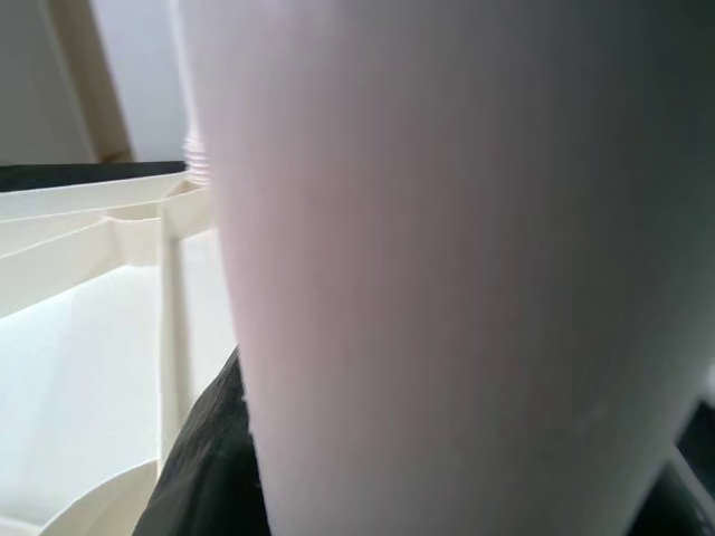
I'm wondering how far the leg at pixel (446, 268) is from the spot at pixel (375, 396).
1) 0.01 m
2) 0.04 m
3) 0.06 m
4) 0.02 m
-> 4
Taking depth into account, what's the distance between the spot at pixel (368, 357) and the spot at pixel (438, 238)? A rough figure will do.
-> 0.02 m.
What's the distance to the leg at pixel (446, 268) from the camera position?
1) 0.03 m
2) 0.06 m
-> 2
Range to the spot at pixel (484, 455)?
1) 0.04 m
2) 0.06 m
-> 2
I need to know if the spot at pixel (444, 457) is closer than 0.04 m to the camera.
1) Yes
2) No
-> 2
